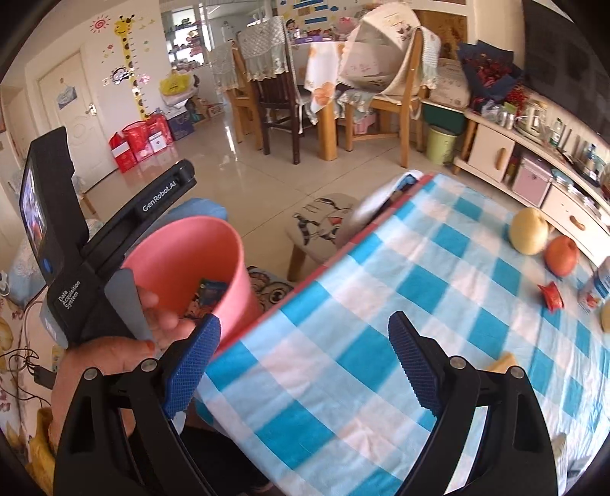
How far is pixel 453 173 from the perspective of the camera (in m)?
1.242

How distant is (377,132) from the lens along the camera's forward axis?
168.9 centimetres

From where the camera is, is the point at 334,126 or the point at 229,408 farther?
the point at 334,126

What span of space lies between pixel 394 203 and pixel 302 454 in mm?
390

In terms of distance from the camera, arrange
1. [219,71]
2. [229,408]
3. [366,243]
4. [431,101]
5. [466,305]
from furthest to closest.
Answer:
1. [219,71]
2. [431,101]
3. [366,243]
4. [466,305]
5. [229,408]

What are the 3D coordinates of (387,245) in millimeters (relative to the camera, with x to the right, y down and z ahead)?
(114, -10, 318)

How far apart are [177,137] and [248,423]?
312.2 cm

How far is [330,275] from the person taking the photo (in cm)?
28.6

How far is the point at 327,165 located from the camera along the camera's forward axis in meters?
1.389

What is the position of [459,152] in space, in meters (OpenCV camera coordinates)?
(0.992, -0.649, 1.191)

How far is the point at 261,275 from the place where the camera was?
549 mm

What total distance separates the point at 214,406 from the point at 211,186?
1451 mm

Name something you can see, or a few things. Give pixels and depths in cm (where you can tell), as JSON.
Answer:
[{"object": "worktop", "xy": [381, 305], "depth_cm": 26.0}, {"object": "red wrapper", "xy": [552, 295]}]

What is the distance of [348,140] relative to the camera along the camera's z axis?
4.773 ft

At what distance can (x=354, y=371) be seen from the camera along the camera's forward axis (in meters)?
0.213

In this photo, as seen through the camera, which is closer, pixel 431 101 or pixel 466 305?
pixel 466 305

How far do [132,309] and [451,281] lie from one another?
0.340 metres

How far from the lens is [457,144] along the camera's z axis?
1184 mm
